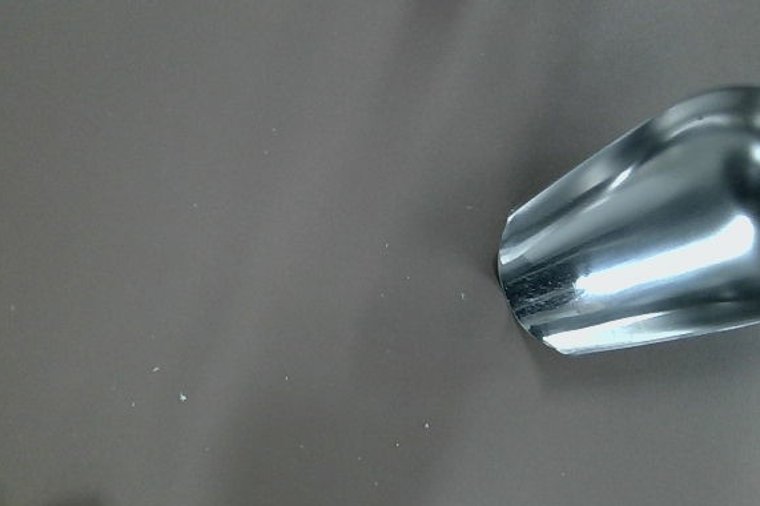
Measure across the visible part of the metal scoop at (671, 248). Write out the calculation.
Physical span ≈ 9.7 cm
Opposite edges: (649, 120), (687, 336)
Apparent span = √((687 - 649)² + (336 - 120)²) = 219 px
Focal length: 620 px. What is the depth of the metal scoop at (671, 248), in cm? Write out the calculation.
Distance from the camera = focal length × physical span / apparent span = 620 × 9.7 / 219 = 27.5 cm
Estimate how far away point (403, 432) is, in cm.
28.9
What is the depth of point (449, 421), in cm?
28.8
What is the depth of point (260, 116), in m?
0.311
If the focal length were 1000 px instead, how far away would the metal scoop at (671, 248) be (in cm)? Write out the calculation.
Distance from the camera = focal length × physical span / apparent span = 1000 × 9.7 / 219 = 44.3 cm
